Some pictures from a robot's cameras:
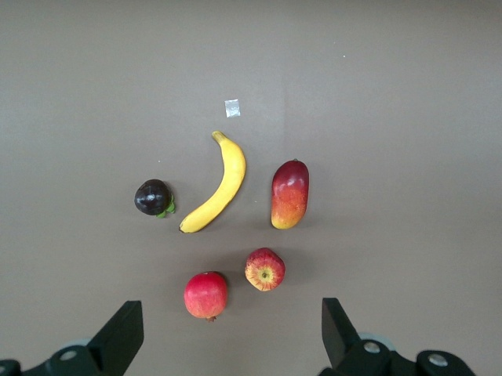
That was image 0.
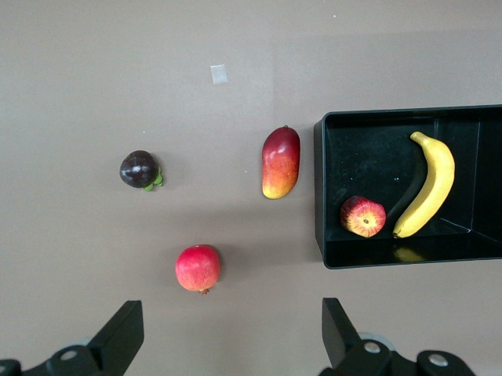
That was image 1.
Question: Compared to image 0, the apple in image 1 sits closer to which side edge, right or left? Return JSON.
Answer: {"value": "right"}

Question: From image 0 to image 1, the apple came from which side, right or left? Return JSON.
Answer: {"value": "left"}

